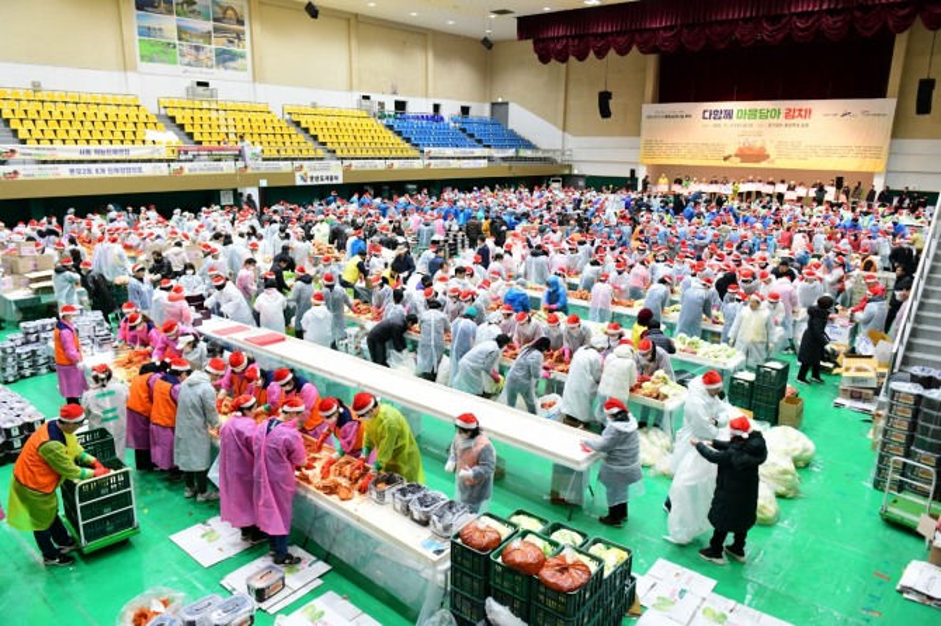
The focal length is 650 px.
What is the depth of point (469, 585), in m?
4.258
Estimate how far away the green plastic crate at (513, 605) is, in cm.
403.5
